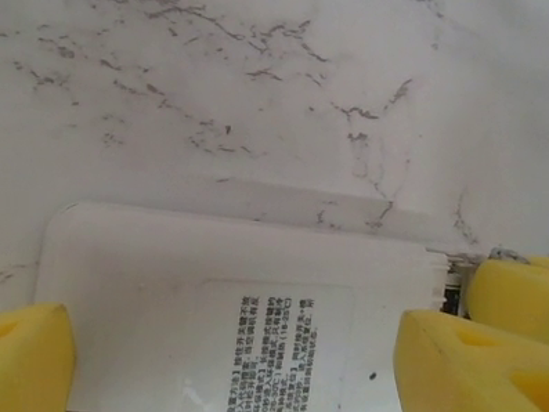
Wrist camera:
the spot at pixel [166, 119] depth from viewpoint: 11.7 cm
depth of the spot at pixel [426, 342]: 8.5 cm
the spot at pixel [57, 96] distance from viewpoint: 10.3 cm
